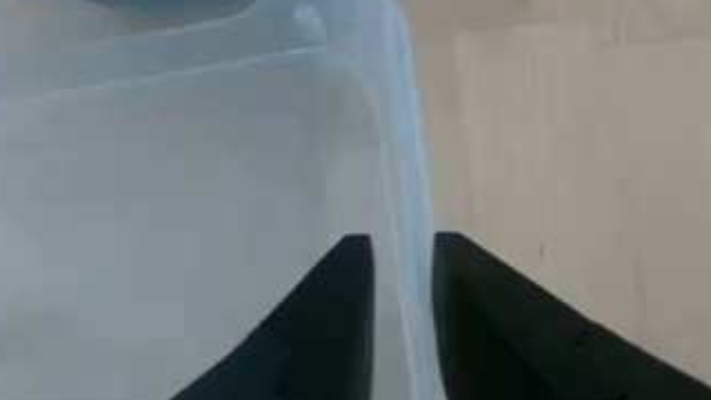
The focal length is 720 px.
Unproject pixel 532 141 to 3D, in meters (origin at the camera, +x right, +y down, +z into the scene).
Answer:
(0.055, -0.019, 0.228)

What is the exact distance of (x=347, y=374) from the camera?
0.219ft

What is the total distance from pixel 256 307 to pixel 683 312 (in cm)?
12.4

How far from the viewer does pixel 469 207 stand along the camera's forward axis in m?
0.227

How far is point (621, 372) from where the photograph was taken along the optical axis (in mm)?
66

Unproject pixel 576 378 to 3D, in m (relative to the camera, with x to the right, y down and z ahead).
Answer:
(0.019, 0.016, 0.065)

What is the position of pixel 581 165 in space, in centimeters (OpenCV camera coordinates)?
(7.0, -1.1, 22.6)

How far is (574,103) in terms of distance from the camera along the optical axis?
0.229 m

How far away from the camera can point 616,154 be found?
22.5 cm

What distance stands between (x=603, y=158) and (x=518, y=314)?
0.160 meters

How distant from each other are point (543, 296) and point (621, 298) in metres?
0.148

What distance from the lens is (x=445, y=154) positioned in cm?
23.0

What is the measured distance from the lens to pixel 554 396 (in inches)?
2.50

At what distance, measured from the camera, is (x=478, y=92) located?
0.763 feet

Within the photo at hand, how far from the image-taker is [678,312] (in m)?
0.216

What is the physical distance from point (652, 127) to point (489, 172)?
52 millimetres
